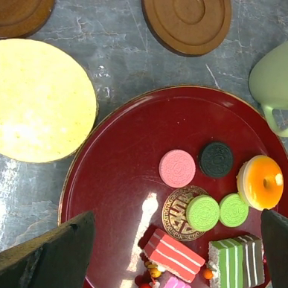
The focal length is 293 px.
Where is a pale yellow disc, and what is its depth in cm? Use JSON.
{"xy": [28, 99], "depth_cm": 25.0}
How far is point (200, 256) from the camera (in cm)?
37.4
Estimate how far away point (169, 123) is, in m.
0.342
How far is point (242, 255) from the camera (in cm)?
37.1
